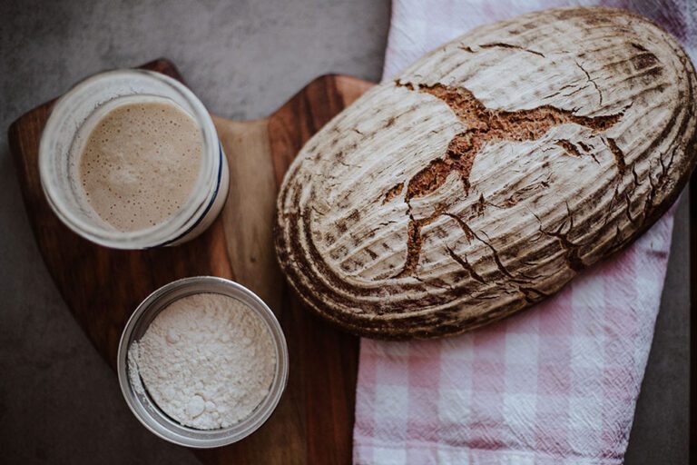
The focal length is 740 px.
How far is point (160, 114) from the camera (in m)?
0.438
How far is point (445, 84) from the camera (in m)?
0.426
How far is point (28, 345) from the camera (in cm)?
50.0
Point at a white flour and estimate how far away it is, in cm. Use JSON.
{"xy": [204, 361], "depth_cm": 44.1}
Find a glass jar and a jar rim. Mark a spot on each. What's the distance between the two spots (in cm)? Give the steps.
Glass jar: pixel (75, 135), depth ≈ 43.7 cm
Jar rim: pixel (173, 220), depth ≈ 40.0 cm
Offset across the image ≈ 8.4 cm
Depth offset = 43.7 − 40.0 = 3.7 cm
Total distance = √(offset across the image² + depth offset²) = √(8.4² + 3.7²) = 9.2 cm
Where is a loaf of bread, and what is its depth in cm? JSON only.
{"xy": [490, 172], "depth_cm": 41.0}
